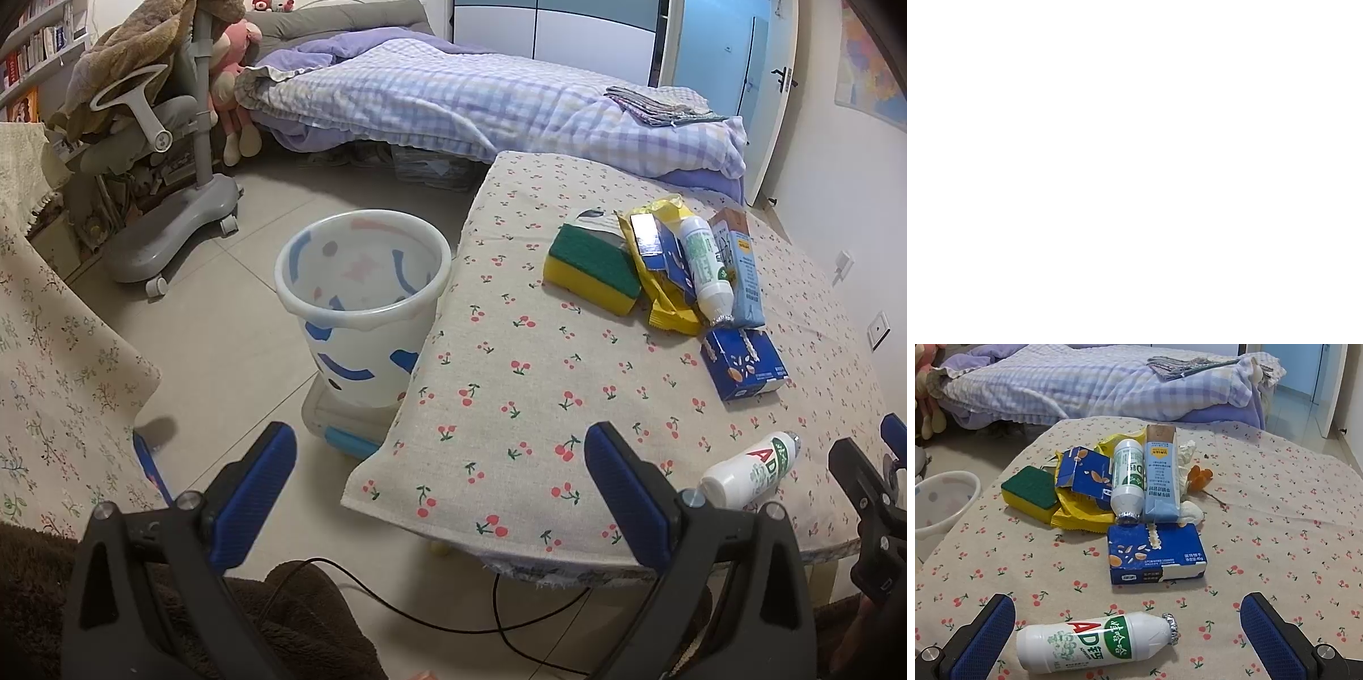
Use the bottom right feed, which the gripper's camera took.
How big is the blue box at column 1156, row 555 along its longest side (m)? Roughly is fine.
0.09
Between the light-blue carton at column 1161, row 474 and the white AD bottle at column 1097, row 642, what's closest to the camera?
white AD bottle
Measured side to side, is the light-blue carton at column 1161, row 474 larger than 0.02 m?
yes
hey which is further back, the yellow wrapper at column 1080, row 513 or the blue box at column 1156, row 555
yellow wrapper
